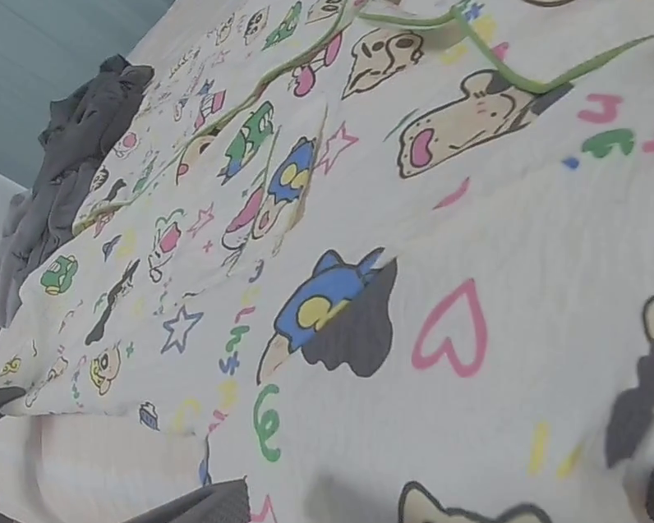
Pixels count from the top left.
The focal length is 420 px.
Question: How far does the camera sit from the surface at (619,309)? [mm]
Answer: about 73 millimeters

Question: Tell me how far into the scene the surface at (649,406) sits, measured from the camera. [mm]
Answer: about 67 millimeters

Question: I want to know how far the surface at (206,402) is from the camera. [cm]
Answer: about 17.5 centimeters

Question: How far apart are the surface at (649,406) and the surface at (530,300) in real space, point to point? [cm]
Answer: about 3.5 centimeters

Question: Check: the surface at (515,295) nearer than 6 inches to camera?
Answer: yes

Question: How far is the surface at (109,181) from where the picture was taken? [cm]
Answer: about 50.5 centimeters

